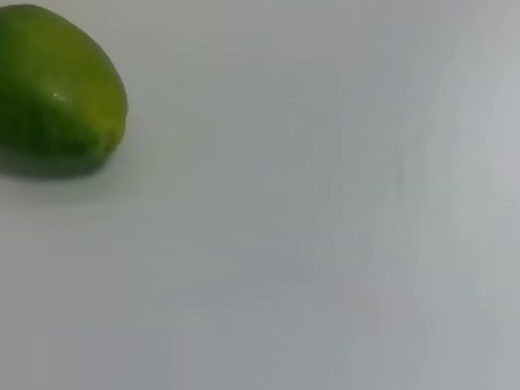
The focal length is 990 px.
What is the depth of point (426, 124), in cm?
48.3
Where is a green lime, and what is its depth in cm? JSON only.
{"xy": [33, 84], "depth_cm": 42.2}
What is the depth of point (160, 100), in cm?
48.4
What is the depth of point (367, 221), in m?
0.445
